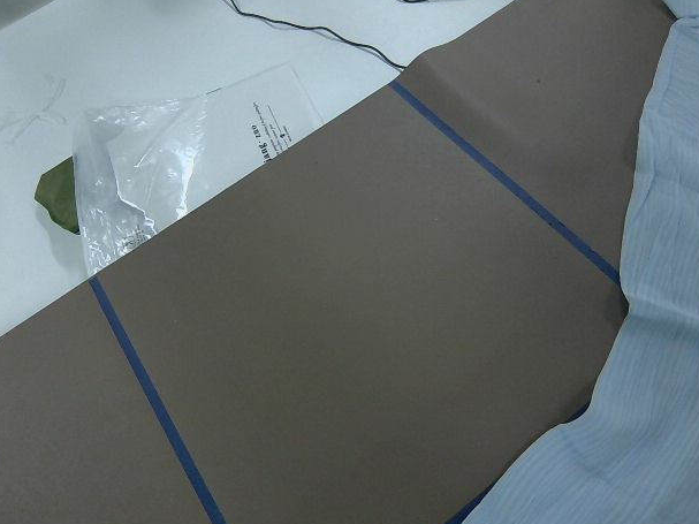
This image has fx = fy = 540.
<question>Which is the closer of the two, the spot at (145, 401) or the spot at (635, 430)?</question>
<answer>the spot at (635, 430)</answer>
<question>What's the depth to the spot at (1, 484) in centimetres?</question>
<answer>47.1 cm</answer>
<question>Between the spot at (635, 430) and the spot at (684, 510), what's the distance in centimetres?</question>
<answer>6.2 cm</answer>
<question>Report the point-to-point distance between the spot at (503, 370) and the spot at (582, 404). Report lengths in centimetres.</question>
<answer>6.7 cm</answer>
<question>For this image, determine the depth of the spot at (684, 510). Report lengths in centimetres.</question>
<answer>38.8 cm</answer>
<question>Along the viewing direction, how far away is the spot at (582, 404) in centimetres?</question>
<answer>43.9 cm</answer>
